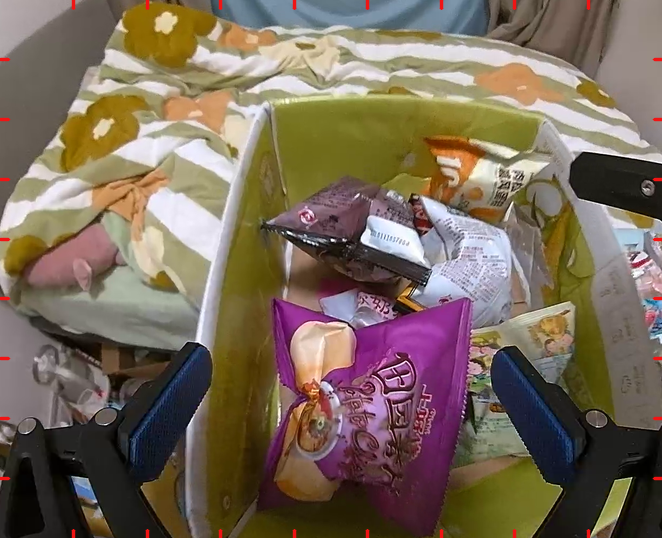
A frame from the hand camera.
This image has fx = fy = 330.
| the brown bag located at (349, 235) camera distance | 211 mm. |
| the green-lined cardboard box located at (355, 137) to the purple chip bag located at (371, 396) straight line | 203 mm. |
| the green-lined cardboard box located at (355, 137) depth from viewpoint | 256 mm. |
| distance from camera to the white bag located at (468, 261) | 207 mm. |
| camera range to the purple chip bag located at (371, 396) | 130 mm. |
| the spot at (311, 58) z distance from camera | 781 mm. |
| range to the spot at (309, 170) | 275 mm. |
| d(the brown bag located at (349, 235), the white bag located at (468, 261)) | 81 mm. |
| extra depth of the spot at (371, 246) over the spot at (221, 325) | 50 mm. |
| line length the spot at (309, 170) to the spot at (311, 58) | 705 mm. |
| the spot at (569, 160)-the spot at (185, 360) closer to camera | The spot at (185, 360). |
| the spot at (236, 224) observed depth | 182 mm. |
